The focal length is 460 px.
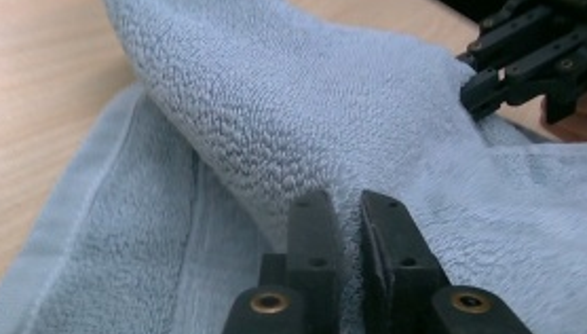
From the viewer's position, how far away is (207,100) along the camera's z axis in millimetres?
167

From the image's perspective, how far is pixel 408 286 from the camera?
0.076 metres

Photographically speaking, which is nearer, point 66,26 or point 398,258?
point 398,258

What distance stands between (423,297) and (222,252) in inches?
4.20

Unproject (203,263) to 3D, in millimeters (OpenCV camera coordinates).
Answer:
(-33, 35, 166)

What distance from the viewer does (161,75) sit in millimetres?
176

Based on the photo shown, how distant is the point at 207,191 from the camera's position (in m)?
0.189

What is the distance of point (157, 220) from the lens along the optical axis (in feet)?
0.568

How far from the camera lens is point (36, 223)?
0.534ft

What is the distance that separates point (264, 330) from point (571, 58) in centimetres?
22.7

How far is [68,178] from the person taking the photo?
0.181 meters

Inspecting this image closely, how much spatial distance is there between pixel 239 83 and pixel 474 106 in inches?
5.18

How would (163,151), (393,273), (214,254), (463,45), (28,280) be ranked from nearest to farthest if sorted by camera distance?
(393,273), (28,280), (214,254), (163,151), (463,45)

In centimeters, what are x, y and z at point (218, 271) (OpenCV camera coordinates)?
(-2.7, 3.8, 16.5)

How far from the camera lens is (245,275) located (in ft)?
0.542

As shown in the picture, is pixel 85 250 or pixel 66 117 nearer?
pixel 85 250

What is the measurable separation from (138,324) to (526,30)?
23.8 cm

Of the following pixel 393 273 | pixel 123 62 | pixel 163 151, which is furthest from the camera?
pixel 123 62

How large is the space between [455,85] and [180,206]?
0.152 m

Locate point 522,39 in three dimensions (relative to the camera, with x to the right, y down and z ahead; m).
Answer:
(0.124, -0.069, 0.250)

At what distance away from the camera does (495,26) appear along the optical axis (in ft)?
0.864

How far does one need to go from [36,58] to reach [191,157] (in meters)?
0.099

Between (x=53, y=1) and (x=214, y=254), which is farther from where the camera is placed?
(x=53, y=1)
